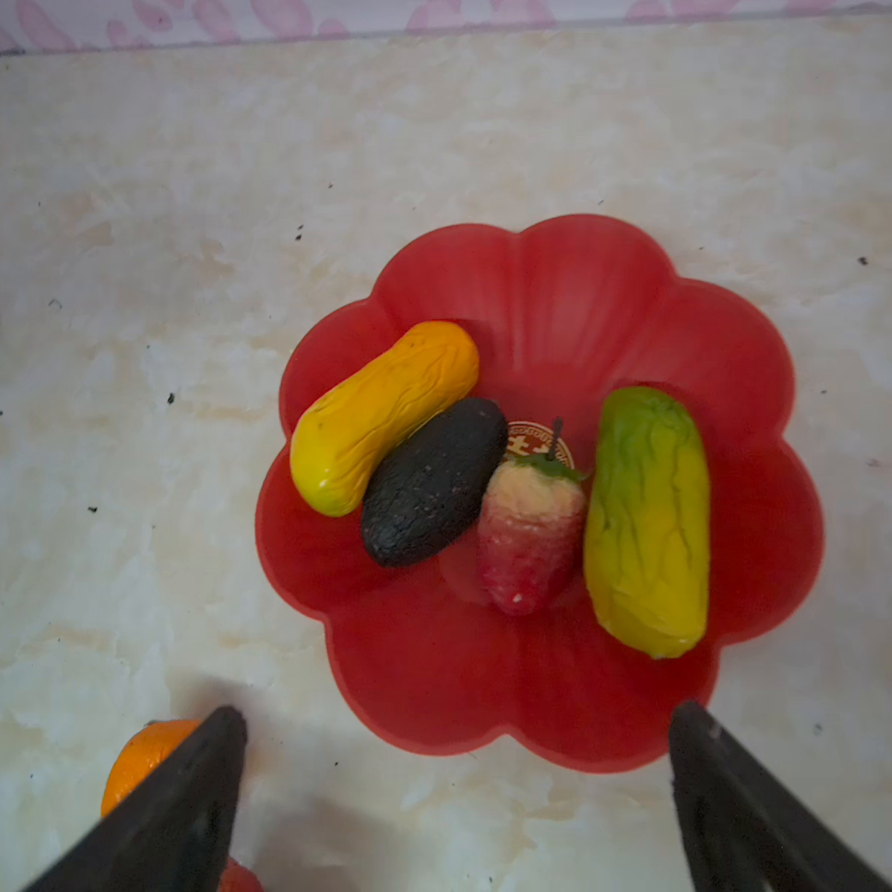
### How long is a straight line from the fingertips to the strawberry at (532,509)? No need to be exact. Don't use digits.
one hundred thirty-one millimetres

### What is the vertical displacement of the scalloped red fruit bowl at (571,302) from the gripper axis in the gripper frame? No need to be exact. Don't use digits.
twenty-eight millimetres up

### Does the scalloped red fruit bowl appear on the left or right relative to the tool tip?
right

